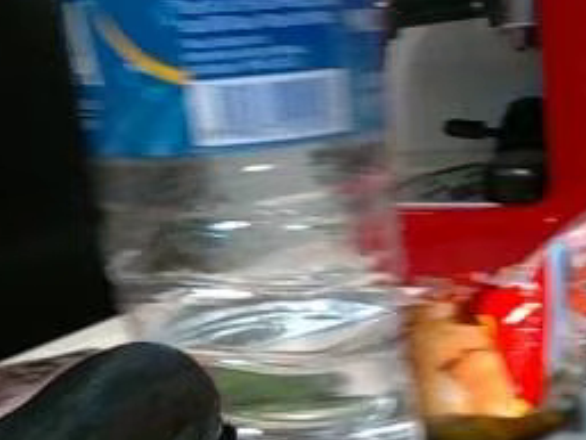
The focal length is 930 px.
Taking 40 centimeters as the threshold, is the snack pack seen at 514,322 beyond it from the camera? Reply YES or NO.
NO
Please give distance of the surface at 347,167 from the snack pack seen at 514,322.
About 8.8 centimeters
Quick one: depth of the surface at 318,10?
About 17.1 centimeters
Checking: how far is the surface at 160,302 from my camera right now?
About 18.7 centimeters
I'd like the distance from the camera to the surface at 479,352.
About 24.3 centimeters
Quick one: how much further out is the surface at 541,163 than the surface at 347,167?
About 25.5 centimeters
